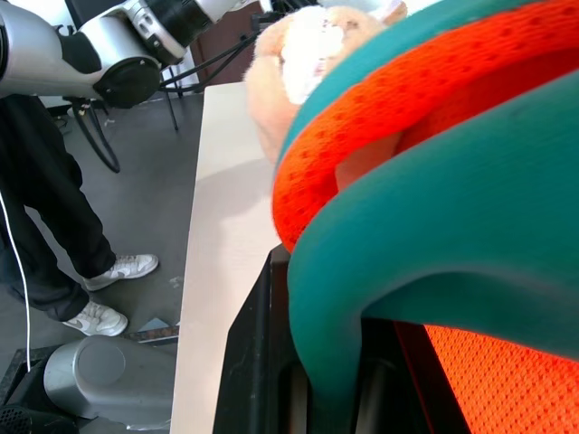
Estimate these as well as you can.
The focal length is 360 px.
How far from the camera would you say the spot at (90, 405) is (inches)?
14.6
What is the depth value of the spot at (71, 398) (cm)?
36.1
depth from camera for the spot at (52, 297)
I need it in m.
0.897
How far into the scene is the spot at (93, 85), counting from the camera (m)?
0.320
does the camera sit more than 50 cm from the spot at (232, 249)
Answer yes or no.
No
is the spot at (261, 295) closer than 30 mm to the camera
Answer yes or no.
No
